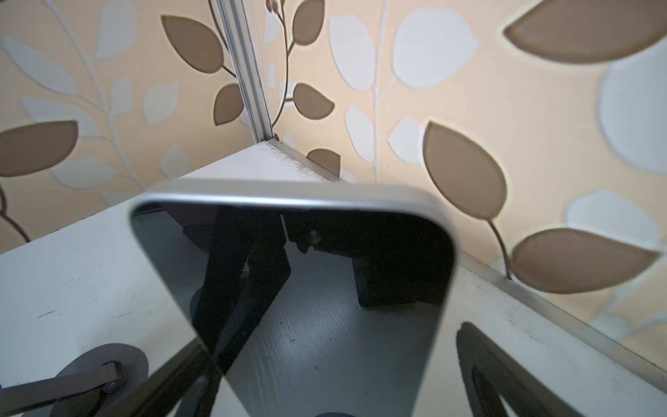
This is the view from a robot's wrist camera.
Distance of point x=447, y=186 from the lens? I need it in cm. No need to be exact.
around 27 cm

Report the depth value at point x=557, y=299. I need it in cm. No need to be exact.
around 24 cm

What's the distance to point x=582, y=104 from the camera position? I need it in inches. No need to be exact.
around 7 in

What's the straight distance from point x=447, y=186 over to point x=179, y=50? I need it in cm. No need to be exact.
around 47 cm

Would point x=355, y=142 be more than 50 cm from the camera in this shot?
no

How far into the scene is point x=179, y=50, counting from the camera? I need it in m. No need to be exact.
around 0.39 m

